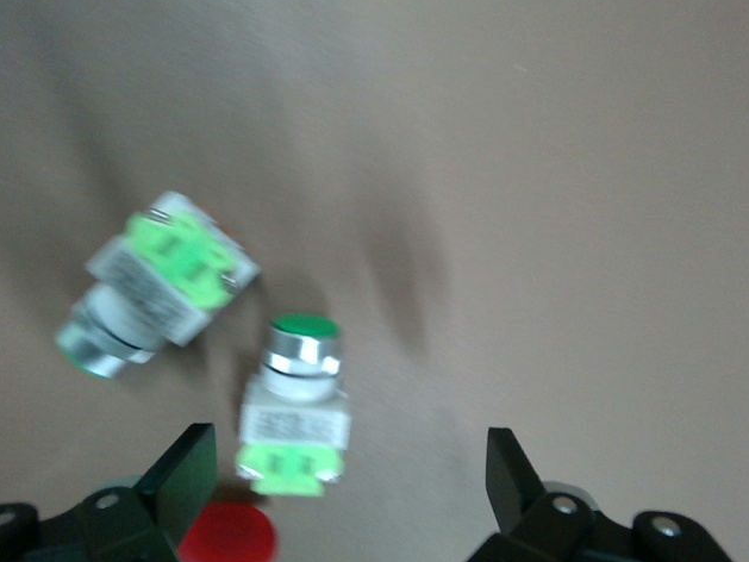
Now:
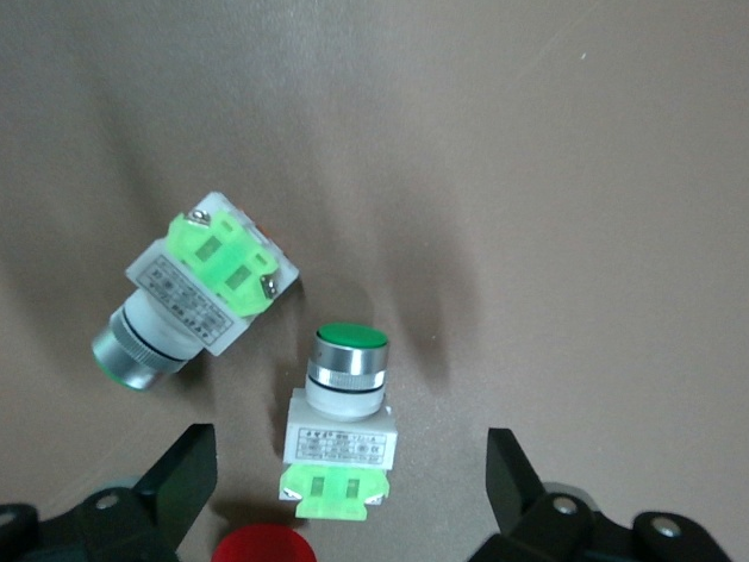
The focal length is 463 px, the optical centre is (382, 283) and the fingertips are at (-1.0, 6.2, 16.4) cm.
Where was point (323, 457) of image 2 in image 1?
[278, 437]
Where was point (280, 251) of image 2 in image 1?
[240, 249]
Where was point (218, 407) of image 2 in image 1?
[180, 392]
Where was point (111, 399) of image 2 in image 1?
[77, 386]
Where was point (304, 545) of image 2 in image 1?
[264, 520]
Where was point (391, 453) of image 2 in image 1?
[344, 433]
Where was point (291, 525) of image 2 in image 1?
[251, 502]
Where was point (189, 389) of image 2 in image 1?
[152, 376]
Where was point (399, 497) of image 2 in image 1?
[355, 474]
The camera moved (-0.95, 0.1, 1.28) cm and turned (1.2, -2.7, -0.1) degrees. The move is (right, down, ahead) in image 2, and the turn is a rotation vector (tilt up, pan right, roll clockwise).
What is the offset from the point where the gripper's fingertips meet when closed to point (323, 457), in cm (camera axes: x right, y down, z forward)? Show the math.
Same point in image 1: (278, 437)
Lens distortion: small
Without the rotation = (278, 437) rotated by (-1.2, 2.7, 0.1) degrees = (300, 446)
Shift in x = 300 − 323 = -23 px
Pixels from centre = 300 − 382 = -82 px
Depth = (focal length × move right − pixels from centre × move ahead) / shift = (463 × (-0.95) − (-82) × 1.28) / (-23) = (-439.85 − (-104.96)) / (-23) = -334.89 / (-23) = 14.6 cm
Right of the camera = (x − centre x) × depth / focal length = (323 − 382) × 14.6 / 463 = -1.9 cm
Down from the camera = (y − centre y) × depth / focal length = (457 − 283) × 14.6 / 463 = 5.5 cm
From the fingertips = (right, down, depth) − fingertips = (-1.9, 5.5, 14.6) − (-1.0, 6.2, 16.4) = (-0.9, -0.7, -1.8) cm
Between the fingers? yes
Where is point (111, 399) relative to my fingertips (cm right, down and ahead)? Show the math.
Same point in image 1: (77, 386)
Lens distortion: small
Without the rotation = (77, 386) rotated by (-1.2, 2.7, 0.1) degrees = (106, 393)
Shift in y = 393 − 399 = -6 px, too small to triangulate
Depth by eye ≈ 16.3 cm
Right of the camera ≈ -9.7 cm
Down from the camera ≈ 4.1 cm
From the fingertips = (right, down, depth) − fingertips = (-9.7, 4.1, 16.3) − (-1.0, 6.2, 16.4) = (-8.7, -2.1, -0.1) cm
Between the fingers? no
